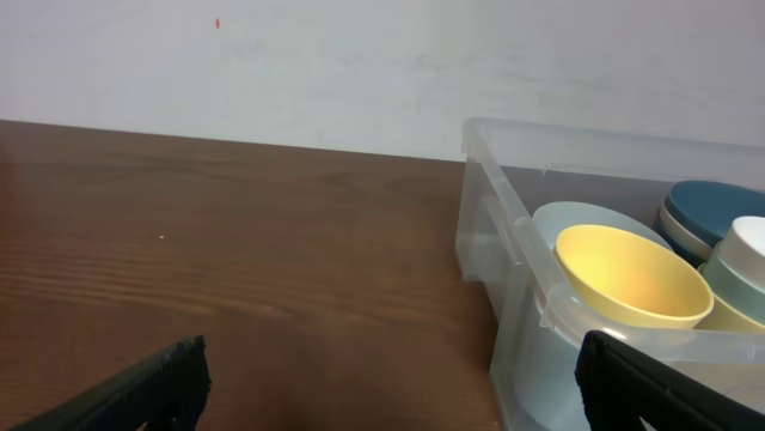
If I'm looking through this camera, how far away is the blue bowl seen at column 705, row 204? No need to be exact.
35 cm
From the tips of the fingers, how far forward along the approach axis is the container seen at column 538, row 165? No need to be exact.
29 cm
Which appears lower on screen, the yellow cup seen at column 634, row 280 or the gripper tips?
the gripper tips
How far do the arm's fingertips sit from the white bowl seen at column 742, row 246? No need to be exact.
26 cm
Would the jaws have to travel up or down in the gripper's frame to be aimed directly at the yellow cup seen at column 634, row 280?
down
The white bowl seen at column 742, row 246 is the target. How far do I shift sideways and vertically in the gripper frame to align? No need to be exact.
22 cm to the right, 5 cm down
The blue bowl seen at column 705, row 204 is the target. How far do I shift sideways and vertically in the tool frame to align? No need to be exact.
29 cm to the right, 7 cm down
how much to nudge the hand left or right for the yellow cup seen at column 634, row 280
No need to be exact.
15 cm to the right
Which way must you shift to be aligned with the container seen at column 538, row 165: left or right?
right
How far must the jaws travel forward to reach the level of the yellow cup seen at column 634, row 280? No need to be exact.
12 cm
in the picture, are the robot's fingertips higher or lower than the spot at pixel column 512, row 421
higher
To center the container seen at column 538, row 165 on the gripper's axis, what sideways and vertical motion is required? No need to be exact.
15 cm to the right, 5 cm down
